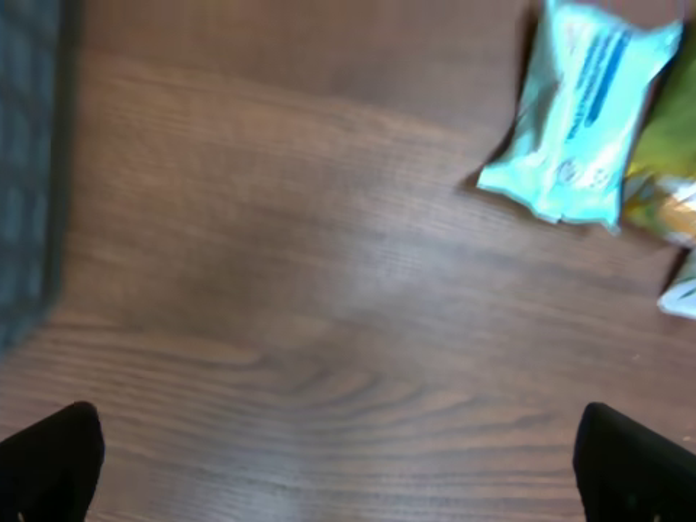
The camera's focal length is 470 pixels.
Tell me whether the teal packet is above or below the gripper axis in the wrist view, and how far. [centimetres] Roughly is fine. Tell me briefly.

That's 4 cm up, gripper frame.

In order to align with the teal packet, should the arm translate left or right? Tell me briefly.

Right.

